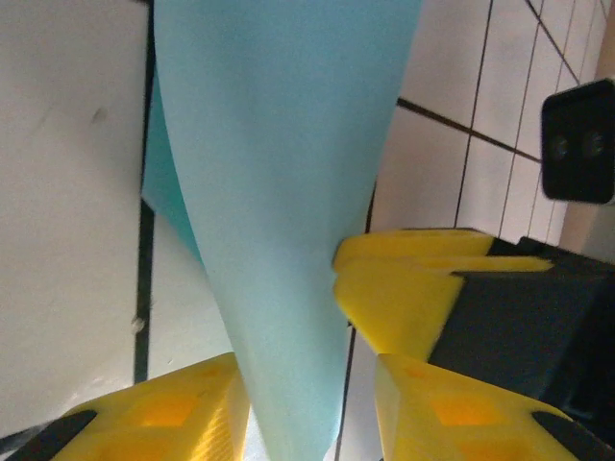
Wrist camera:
[request] Which would the camera see as farther away: the point at (424, 48) or the point at (219, 189)?
[reply] The point at (424, 48)
[request] In this picture, how far from the camera is the point at (453, 95)?
[reply] 8.1 inches
[request] how far away is the point at (61, 351) from the camera in this shot
[reply] 3.4 inches
[request] which one closer to camera, the point at (98, 402) or the point at (399, 249)?
[reply] The point at (98, 402)
[request] Estimate how far the point at (436, 336) lies from the point at (219, 189) in the physical scene.
[reply] 2.9 inches
[request] In the actual world, the point at (98, 402) is how far from the point at (453, 95)?
[reply] 8.3 inches
